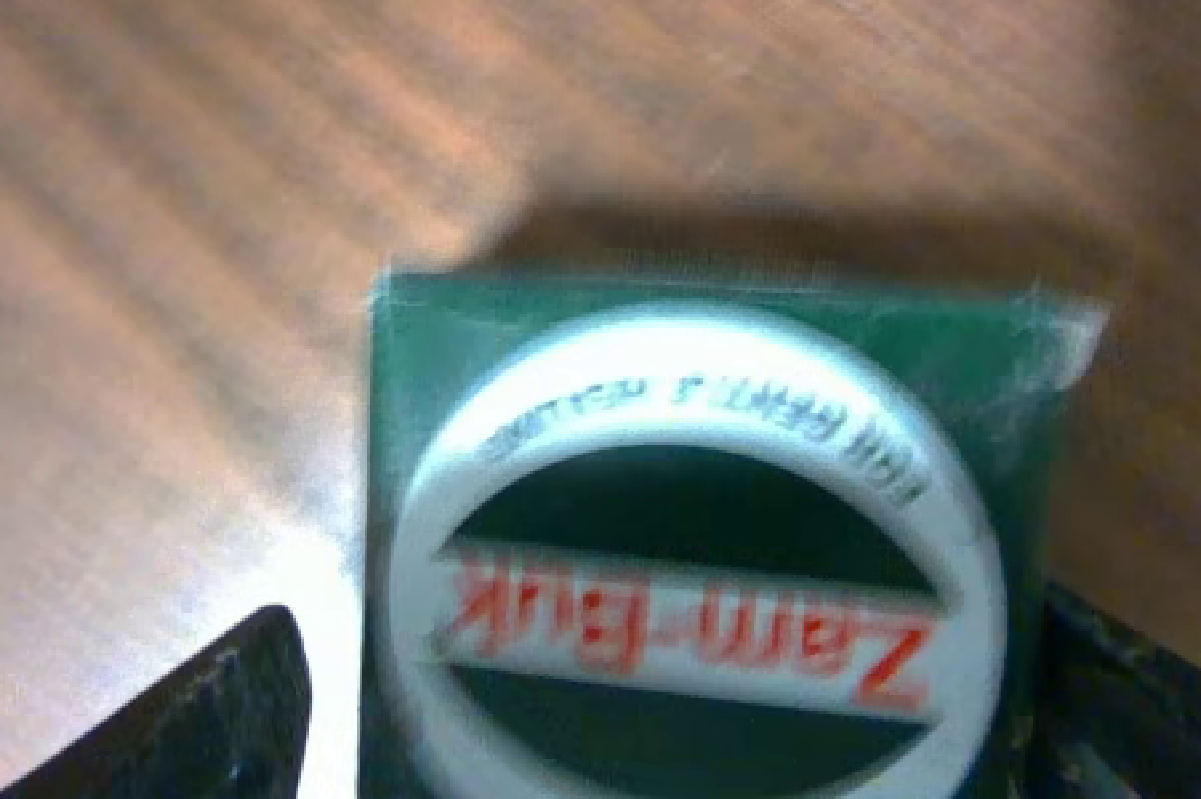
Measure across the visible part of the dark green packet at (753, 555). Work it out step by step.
Real span ≈ 6.2 cm
Endpoints: (369, 544), (1040, 564)
Span in pixels = √((1040 - 369)² + (564 - 544)²) = 671 px
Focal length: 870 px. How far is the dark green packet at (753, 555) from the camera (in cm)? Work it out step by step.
Depth = focal length × real span / span in pixels = 870 × 6.2 / 671 = 8.0 cm
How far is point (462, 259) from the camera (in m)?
0.106
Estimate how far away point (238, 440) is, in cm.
11.2
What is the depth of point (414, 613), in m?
0.081
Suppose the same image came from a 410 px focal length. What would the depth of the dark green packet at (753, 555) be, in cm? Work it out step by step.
Depth = focal length × real span / span in pixels = 410 × 6.2 / 671 = 3.8 cm
